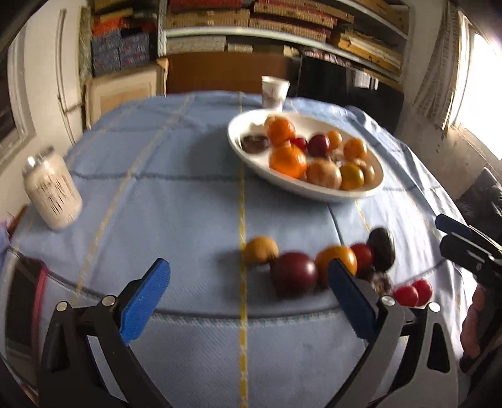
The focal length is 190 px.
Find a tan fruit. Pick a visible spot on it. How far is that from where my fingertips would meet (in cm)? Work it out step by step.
Where the fingertips would meet: pixel (247, 257), depth: about 13.1 cm
Tan fruit: pixel (260, 249), depth: about 15.4 cm
Forward = object depth - fingertip depth = 15.4 - 13.1 = 2.3 cm
Right of the fingertips: about 1.0 cm
Down from the fingertips: about 0.0 cm
Total distance = sqrt(forward^2 + right^2 + down^2) = sqrt(2.3^2 + 1.0^2 + 0.0^2) = 2.5 cm
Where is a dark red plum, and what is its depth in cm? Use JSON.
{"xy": [293, 275], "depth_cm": 13.2}
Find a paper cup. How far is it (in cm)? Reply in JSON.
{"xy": [275, 93], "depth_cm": 42.1}
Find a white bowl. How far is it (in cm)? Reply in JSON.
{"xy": [301, 121], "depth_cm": 36.4}
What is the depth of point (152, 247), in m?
0.166
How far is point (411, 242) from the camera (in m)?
0.199
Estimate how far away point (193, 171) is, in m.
0.250
